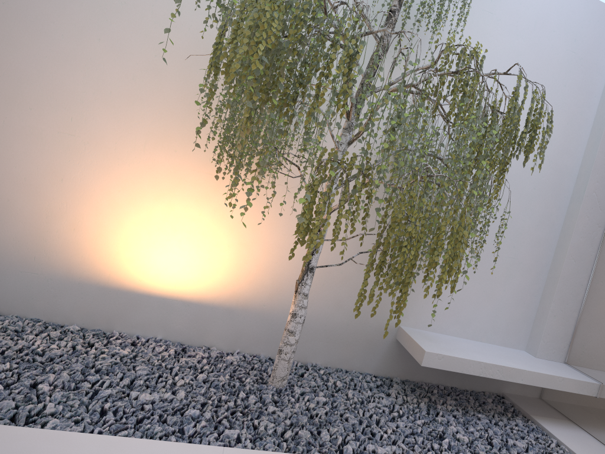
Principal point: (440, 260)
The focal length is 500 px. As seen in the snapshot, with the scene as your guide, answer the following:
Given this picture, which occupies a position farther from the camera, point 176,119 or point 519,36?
point 519,36

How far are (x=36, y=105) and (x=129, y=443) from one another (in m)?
2.27

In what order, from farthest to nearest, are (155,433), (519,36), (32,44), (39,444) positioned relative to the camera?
(519,36) > (32,44) > (155,433) > (39,444)

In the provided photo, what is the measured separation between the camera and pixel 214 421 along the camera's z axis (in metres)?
2.42

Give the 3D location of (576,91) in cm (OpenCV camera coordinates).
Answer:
(110, -141, 414)

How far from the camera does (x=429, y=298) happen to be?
155 inches

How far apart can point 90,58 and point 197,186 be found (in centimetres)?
95

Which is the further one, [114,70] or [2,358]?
[114,70]

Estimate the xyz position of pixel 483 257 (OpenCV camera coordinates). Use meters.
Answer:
(0.34, -0.03, 4.05)

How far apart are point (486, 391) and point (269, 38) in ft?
10.6

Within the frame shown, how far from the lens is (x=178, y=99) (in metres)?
3.19

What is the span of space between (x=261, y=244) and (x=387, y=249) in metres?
1.53

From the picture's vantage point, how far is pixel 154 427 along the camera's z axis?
2.18 metres

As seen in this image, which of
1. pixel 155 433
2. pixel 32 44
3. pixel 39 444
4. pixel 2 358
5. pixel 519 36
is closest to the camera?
pixel 39 444

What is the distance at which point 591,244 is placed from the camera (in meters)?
4.16

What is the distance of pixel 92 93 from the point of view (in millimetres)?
3039

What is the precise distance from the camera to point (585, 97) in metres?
4.18

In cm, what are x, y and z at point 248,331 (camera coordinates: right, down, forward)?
(-136, 50, 352)

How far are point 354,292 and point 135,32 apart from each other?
2184 mm

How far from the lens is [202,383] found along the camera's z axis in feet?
9.18

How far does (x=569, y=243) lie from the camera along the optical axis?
4.10 metres

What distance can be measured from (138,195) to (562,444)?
3.27m

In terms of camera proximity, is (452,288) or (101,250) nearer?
(452,288)
